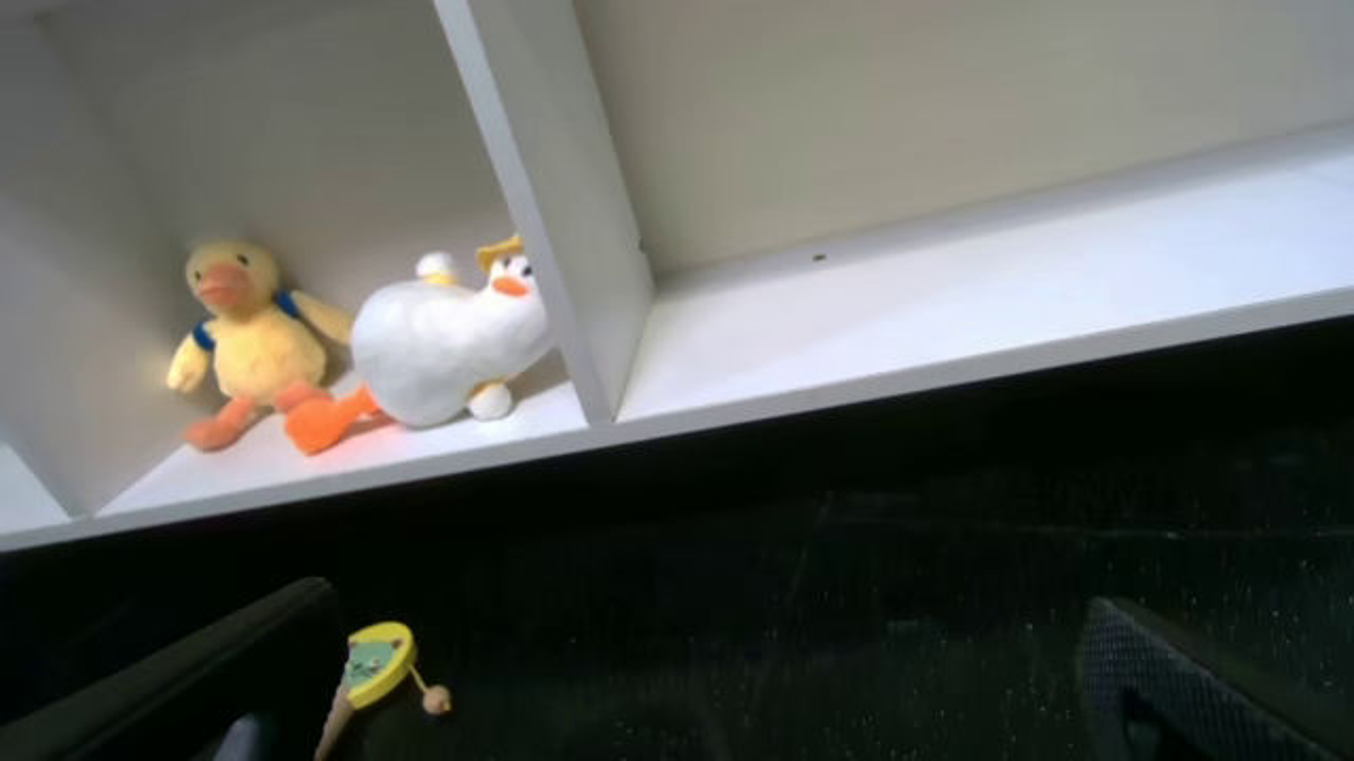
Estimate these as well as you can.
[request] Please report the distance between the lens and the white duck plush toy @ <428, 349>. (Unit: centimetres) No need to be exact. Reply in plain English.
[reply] The distance from the camera to the white duck plush toy @ <428, 349> is 34 cm.
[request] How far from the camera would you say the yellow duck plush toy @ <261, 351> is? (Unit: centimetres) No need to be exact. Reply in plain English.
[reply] Relative to the camera, the yellow duck plush toy @ <261, 351> sits at a depth of 43 cm.
